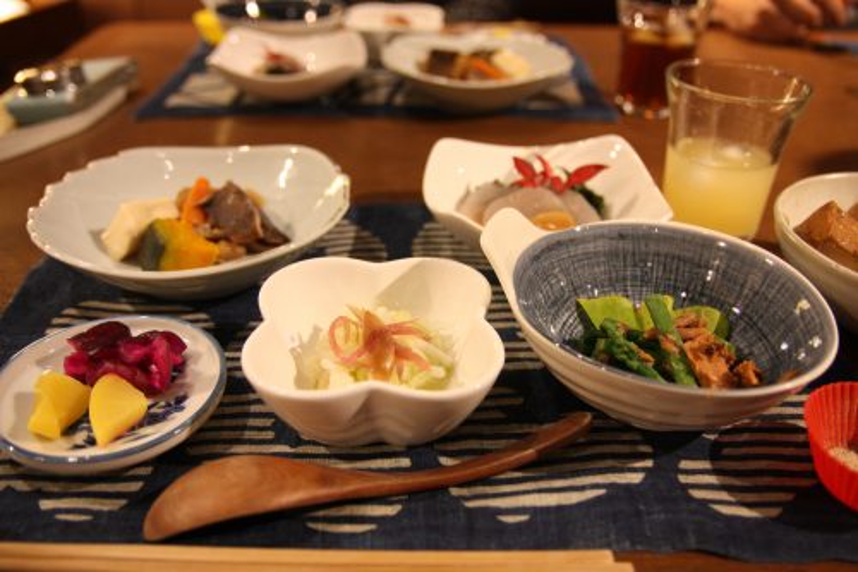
How long does the white bowl in background at x=175, y=169 measure from end to end? Lengthwise, the white bowl in background at x=175, y=169 comes in at around 0.181m.
Find the depth of the white ceramic dish at x=673, y=272. The scene depth at the white ceramic dish at x=673, y=272 is 0.440m.
Compare the dark blue placemat at x=361, y=97 with the wooden serving spatula and say which is bigger. Out of the dark blue placemat at x=361, y=97 and the wooden serving spatula, the one that is bigger in person is the dark blue placemat.
Estimate the distance that separates the white ceramic dish at x=673, y=272 and the white bowl in background at x=175, y=169. The segment joining the white ceramic dish at x=673, y=272 and the white bowl in background at x=175, y=169 has a length of 0.295m.
I want the one farther from the camera, the dark blue placemat at x=361, y=97 or the white bowl in background at x=175, y=169. Measured from the camera, the farther of the dark blue placemat at x=361, y=97 and the white bowl in background at x=175, y=169 is the dark blue placemat.
